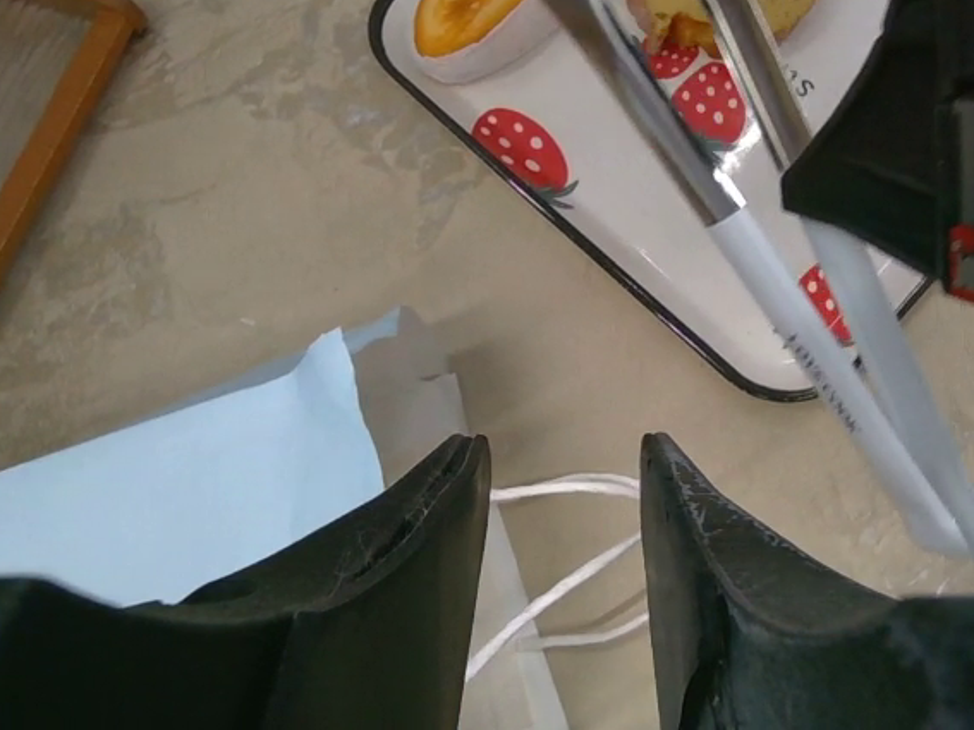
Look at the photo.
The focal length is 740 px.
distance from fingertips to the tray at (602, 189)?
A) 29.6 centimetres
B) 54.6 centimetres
A

